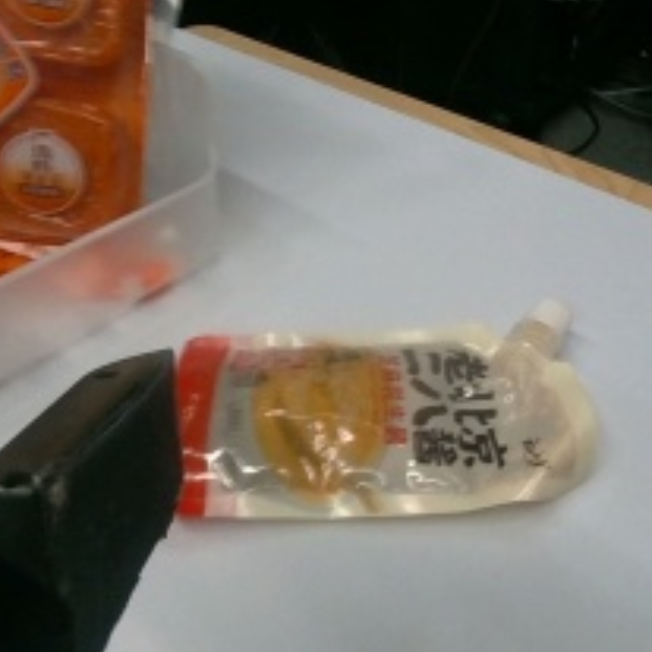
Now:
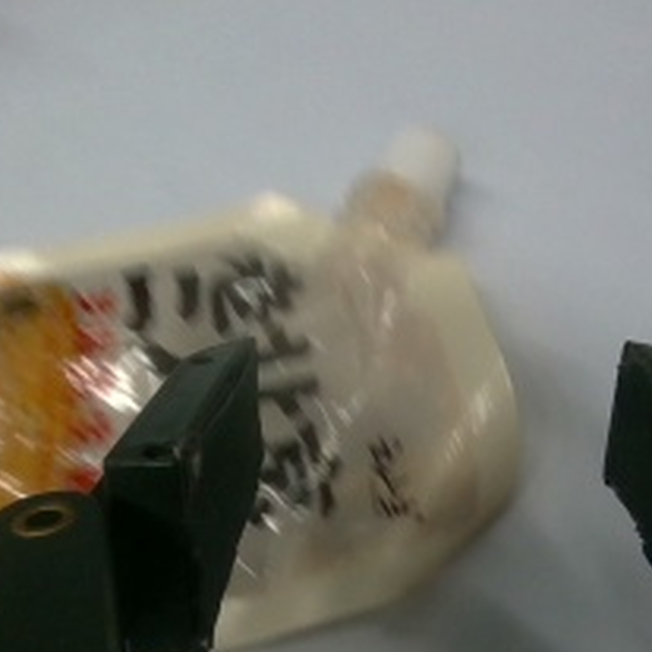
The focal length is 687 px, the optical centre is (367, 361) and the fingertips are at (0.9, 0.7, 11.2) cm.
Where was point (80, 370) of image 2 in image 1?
[387, 387]
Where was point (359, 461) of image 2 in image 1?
[517, 446]
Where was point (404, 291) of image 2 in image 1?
[542, 376]
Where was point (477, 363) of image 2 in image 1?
[578, 411]
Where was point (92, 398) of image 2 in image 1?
[395, 400]
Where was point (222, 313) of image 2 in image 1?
[448, 374]
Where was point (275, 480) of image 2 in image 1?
[475, 449]
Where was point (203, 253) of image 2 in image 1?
[439, 347]
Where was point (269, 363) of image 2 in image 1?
[472, 399]
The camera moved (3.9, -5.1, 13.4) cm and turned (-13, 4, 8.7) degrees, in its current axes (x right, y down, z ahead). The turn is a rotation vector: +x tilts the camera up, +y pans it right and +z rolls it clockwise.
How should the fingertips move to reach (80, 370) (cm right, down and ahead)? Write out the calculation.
Match in image 1: (387, 387)
Lens distortion: small
Corrected for the turn = (387, 387) rotated by (13, -4, -8.7) degrees = (331, 230)
Parallax in x = 331 - 80 = 251 px
Pixels from centre = 331 - 367 = -36 px
Depth = (focal length × move right - pixels from centre × move ahead) / parallax = (687 × 3.9 - (-36) × 13.4) / 251 = (2679.3 - (-482.4)) / 251 = 3161.7 / 251 = 12.6 cm
Right of the camera = (x - centre x) × depth / focal length = (80 - 367) × 12.6 / 687 = -5.3 cm
Down from the camera = (y - centre y) × depth / focal length = (370 - 361) × 12.6 / 687 = 0.2 cm
From the fingertips = (right, down, depth) - fingertips = (-5.3, 0.2, 12.6) - (0.9, 0.7, 11.2) = (-6.2, -0.5, 1.4) cm
Would closing now pinch that exact spot? no
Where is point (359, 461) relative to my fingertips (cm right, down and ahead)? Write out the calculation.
Match in image 1: (517, 446)
Lens distortion: small
Corrected for the turn = (517, 446) rotated by (13, -4, -8.7) degrees = (467, 270)
Parallax in y = 270 - 461 = -191 px
Pixels from centre = 270 - 361 = -91 px
Depth = (focal length × move down - pixels from centre × move ahead) / parallax = (687 × (-5.1) - (-91) × 13.4) / (-191) = (-3503.7 - (-1219.4)) / (-191) = -2284.3 / (-191) = 12.0 cm
Right of the camera = (x - centre x) × depth / focal length = (359 - 367) × 12.0 / 687 = -0.1 cm
Down from the camera = (y - centre y) × depth / focal length = (461 - 361) × 12.0 / 687 = 1.7 cm
From the fingertips = (right, down, depth) - fingertips = (-0.1, 1.7, 12.0) - (0.9, 0.7, 11.2) = (-1.0, 1.0, 0.8) cm
Would closing now pinch that exact spot? maybe
